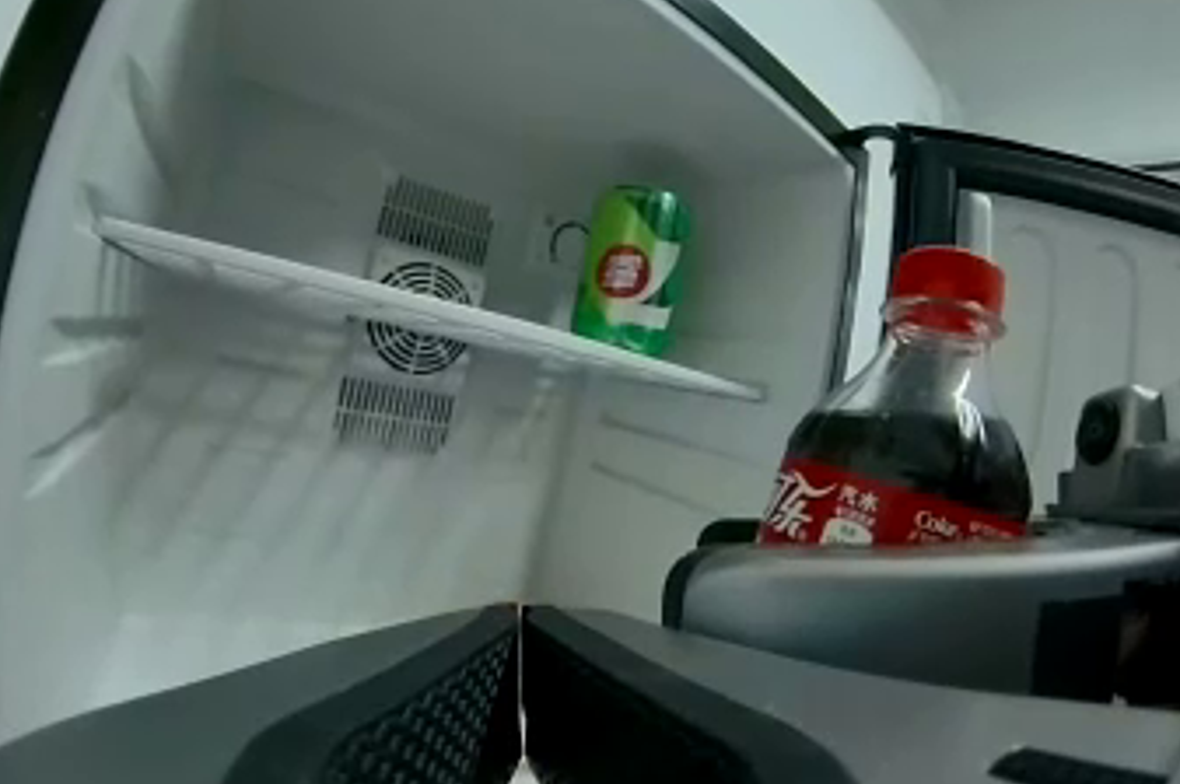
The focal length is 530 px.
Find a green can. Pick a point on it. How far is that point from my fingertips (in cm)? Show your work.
Where the fingertips would meet: at (558, 585), depth ≈ 11.0 cm
Green can: at (635, 260), depth ≈ 31.4 cm
Forward = object depth - fingertip depth = 31.4 - 11.0 = 20.4 cm
Right of the fingertips ≈ 6.1 cm
Down from the fingertips ≈ -10.3 cm
Straight-line distance = √(forward² + right² + down²) = √(20.4² + 6.1² + (-10.3)²) = 23.7 cm
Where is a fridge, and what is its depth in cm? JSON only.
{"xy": [260, 386], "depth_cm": 32.8}
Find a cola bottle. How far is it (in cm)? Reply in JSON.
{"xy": [908, 453], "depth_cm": 10.2}
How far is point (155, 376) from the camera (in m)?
0.291
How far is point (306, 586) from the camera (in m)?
0.349
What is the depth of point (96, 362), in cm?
17.6
